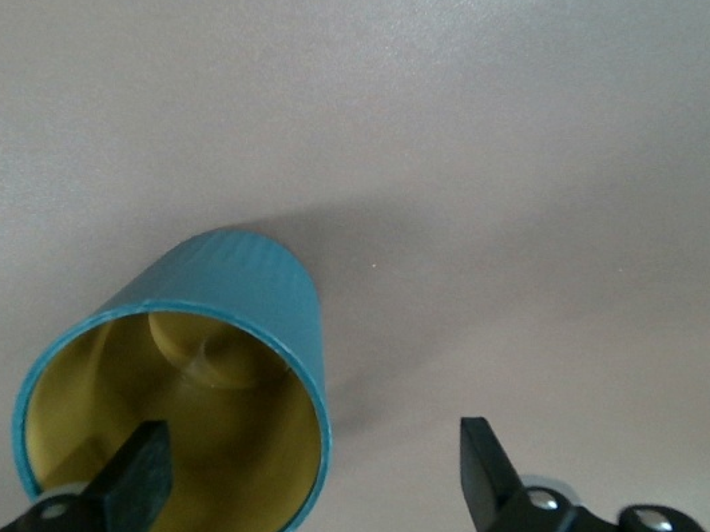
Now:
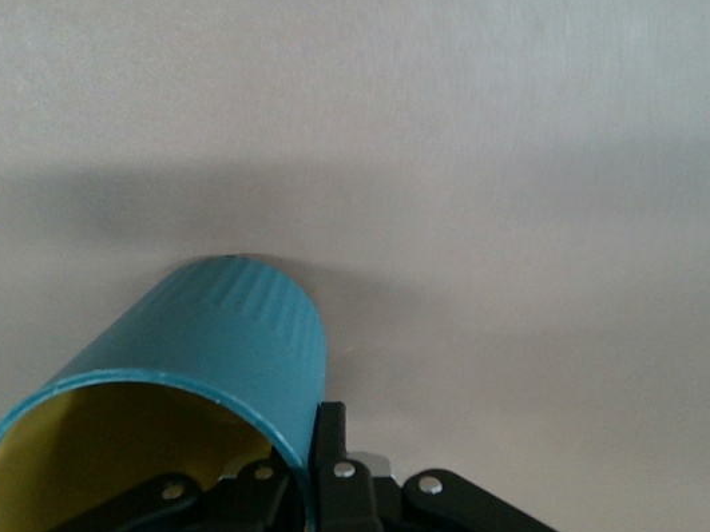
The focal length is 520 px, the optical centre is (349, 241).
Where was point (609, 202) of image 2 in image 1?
[551, 22]
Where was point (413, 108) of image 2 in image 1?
[336, 16]
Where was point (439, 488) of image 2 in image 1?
on the gripper
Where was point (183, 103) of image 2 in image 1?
[136, 103]
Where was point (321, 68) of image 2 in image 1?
[240, 18]
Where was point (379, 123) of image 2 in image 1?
[311, 44]
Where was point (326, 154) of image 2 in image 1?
[278, 92]
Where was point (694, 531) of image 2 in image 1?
out of view
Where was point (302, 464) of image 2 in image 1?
on the gripper
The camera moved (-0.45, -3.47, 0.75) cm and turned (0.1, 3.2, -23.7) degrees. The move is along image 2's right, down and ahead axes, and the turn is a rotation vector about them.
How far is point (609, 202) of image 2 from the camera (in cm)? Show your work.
In image 1: (551, 22)
Lens distortion: small
Without the rotation = (551, 22) rotated by (-0.1, -3.2, 23.7) degrees = (587, 120)
Shift in y = 120 - 202 = -82 px
Pixels from centre = 120 - 241 = -121 px
Depth = (focal length × move down - pixels from centre × move ahead) / shift = (520 × (-3.47) - (-121) × 0.75) / (-82) = (-1804.4 - (-90.75)) / (-82) = -1713.65 / (-82) = 20.9 cm
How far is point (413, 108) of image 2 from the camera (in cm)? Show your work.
In image 1: (336, 16)
Lens distortion: small
Without the rotation = (336, 16) rotated by (-0.1, -3.2, 23.7) degrees = (399, 25)
Shift in y = 25 - 108 = -83 px
Pixels from centre = 25 - 241 = -216 px
Depth = (focal length × move down - pixels from centre × move ahead) / shift = (520 × (-3.47) - (-216) × 0.75) / (-83) = (-1804.4 - (-162)) / (-83) = -1642.4 / (-83) = 19.8 cm
